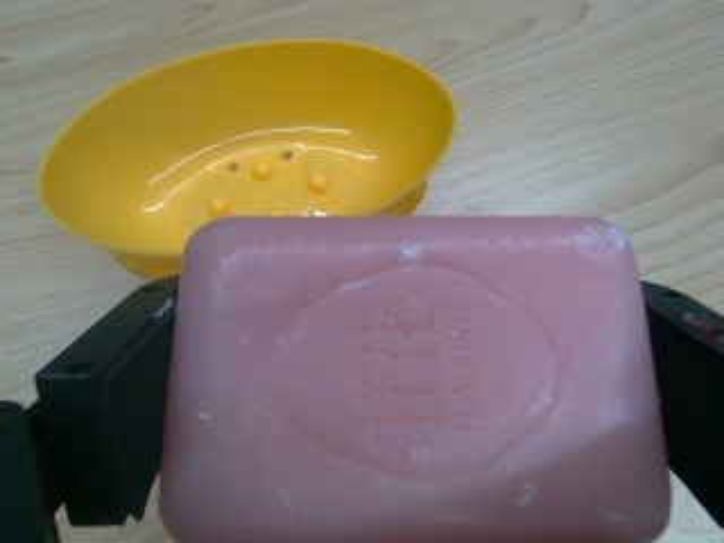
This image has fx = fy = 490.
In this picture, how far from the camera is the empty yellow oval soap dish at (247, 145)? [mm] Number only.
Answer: 183
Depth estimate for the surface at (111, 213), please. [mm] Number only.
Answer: 159
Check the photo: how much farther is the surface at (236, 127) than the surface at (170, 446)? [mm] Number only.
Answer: 108
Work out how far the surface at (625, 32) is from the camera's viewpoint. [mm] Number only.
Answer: 258
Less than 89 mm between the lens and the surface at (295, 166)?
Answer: no
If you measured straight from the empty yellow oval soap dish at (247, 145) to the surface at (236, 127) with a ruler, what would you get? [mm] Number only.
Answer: 8
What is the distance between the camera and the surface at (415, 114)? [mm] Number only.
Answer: 170
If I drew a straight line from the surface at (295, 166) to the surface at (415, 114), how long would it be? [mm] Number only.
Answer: 48
